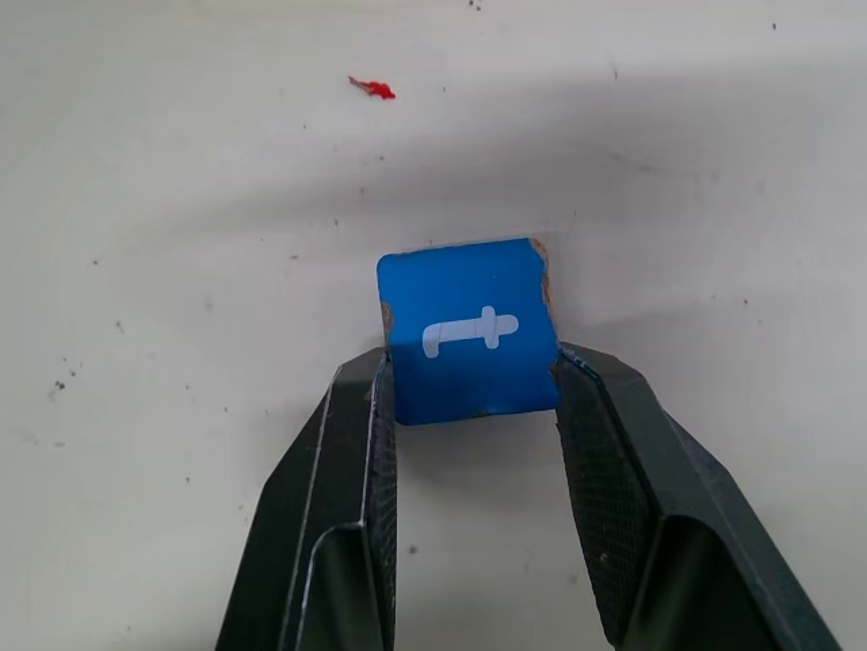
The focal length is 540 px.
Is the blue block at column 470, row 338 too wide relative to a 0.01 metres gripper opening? Yep.
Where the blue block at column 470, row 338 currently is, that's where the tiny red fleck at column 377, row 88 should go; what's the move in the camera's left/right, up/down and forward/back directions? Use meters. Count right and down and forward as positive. [0.019, 0.054, -0.021]
